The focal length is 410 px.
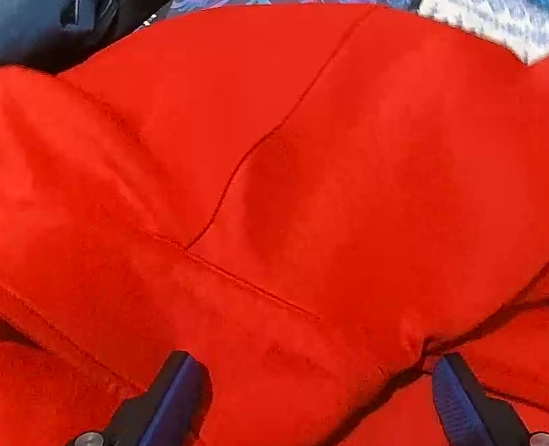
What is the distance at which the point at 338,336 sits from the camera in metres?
0.108

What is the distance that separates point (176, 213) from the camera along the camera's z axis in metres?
0.139

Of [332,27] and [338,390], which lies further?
[332,27]

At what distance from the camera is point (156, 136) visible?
16.3 cm

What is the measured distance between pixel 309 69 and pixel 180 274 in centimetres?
9.7

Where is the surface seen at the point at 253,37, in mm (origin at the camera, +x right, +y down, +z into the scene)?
(-11, -88, 183)

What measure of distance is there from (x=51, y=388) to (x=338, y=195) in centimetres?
11.7

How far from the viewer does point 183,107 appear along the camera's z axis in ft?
0.552

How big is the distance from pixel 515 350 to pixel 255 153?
0.359 feet

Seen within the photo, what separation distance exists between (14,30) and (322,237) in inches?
13.76

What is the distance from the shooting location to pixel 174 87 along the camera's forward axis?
178mm

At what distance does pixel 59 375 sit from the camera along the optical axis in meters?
0.122

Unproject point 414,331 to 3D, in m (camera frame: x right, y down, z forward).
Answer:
(0.038, 0.030, 0.106)

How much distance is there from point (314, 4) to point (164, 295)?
15.7cm

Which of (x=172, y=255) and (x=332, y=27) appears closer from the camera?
(x=172, y=255)

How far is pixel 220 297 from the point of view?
119 mm

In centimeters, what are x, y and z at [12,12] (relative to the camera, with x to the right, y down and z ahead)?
(-25.3, -20.5, 29.8)

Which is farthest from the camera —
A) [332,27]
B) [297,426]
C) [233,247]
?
[332,27]

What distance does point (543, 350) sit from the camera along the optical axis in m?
0.107

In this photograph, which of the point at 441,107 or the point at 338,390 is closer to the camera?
the point at 338,390

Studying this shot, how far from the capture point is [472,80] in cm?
13.4

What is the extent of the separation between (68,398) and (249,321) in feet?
0.228

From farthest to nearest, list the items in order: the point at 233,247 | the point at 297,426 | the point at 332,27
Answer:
1. the point at 332,27
2. the point at 233,247
3. the point at 297,426
